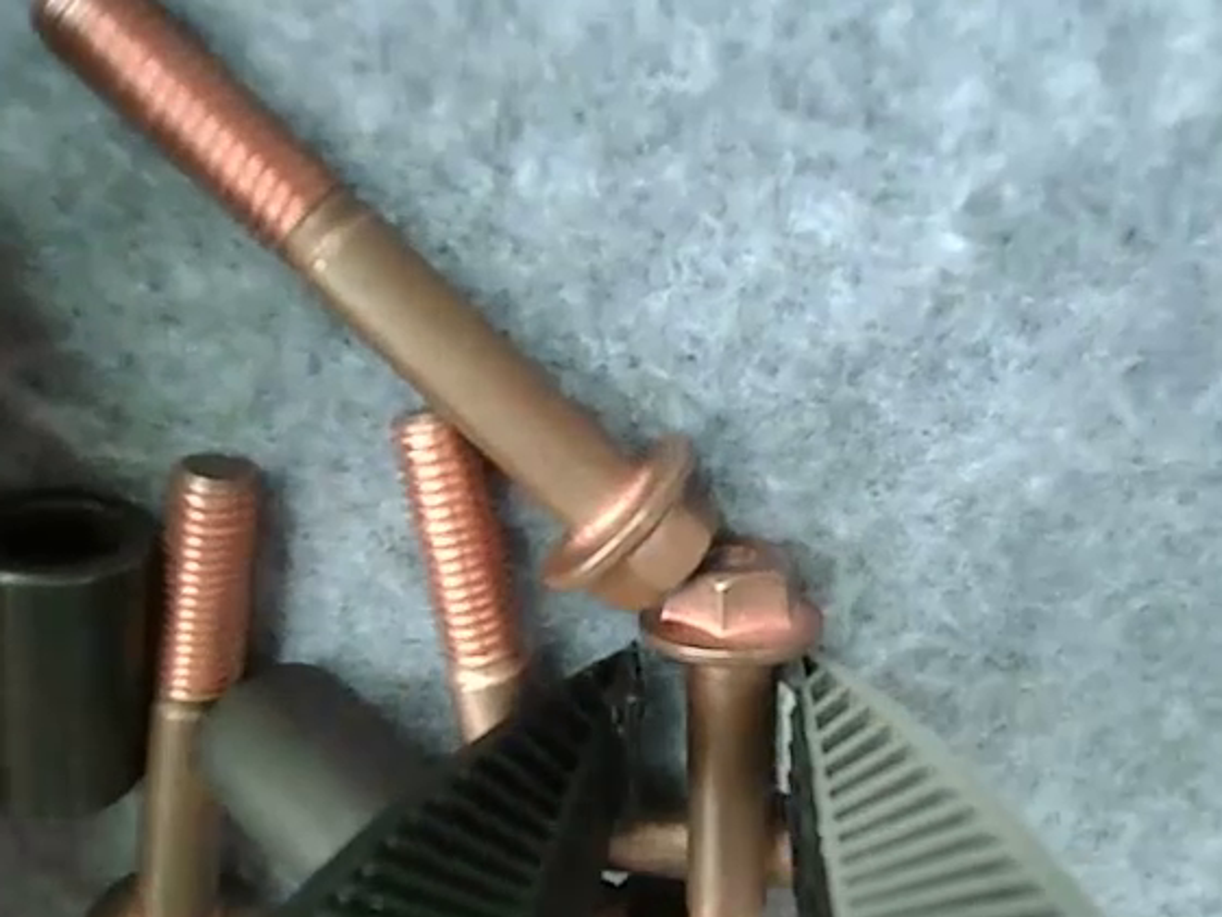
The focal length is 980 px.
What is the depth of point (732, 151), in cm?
9.4
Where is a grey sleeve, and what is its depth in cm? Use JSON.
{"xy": [306, 765], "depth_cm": 10.8}
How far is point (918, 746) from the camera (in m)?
0.10
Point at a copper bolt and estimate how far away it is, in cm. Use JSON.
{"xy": [730, 765], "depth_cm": 11.1}
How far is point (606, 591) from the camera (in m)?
0.10
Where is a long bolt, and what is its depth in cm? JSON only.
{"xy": [417, 306], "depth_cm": 9.3}
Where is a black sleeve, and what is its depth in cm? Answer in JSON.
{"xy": [64, 645], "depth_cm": 10.1}
